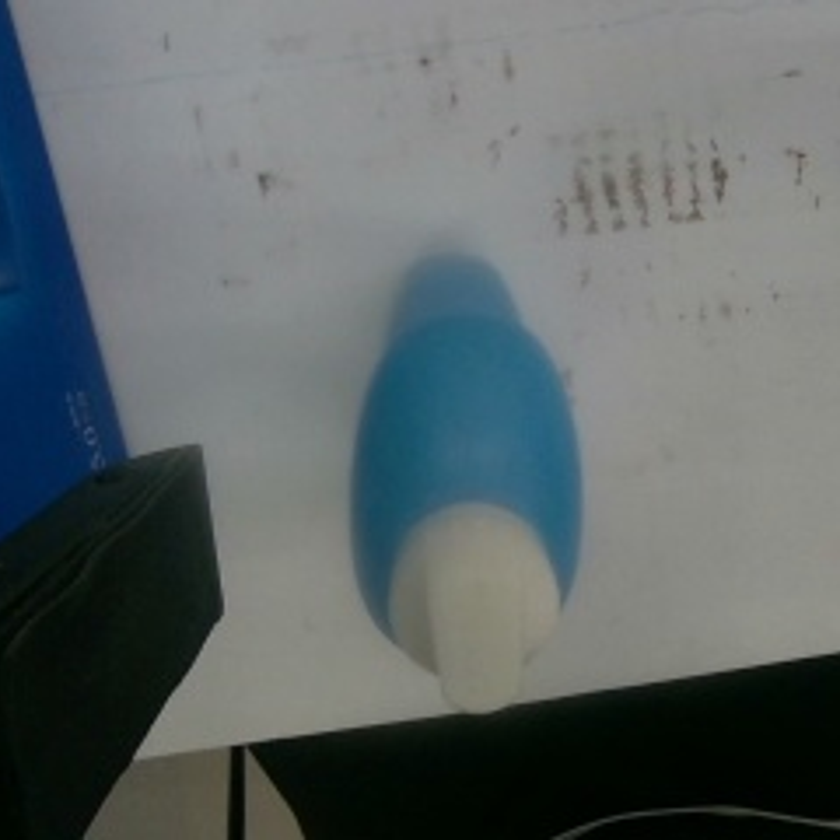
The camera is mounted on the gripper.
Tell me how far it is between the blue bottle @ (467, 449) and the duller off-white plastic cap @ (474, 603). Round it. Tell me briefly. Looks like 3 centimeters.
Along the viewing direction, how far away is the blue bottle @ (467, 449)? Round it. Tell me briefly. Maybe 16 centimeters.
Find the true width of the duller off-white plastic cap @ (474, 603). Round it. Tell me briefly. The duller off-white plastic cap @ (474, 603): about 3 centimeters.
